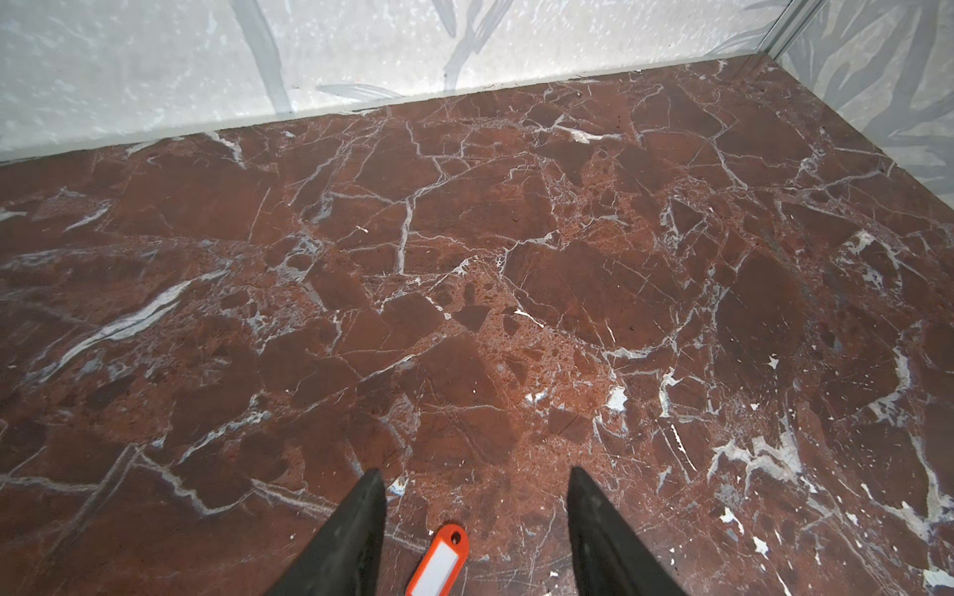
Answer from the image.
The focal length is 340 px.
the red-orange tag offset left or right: Left 2.2cm
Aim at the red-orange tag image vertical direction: Down
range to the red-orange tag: 19.6cm
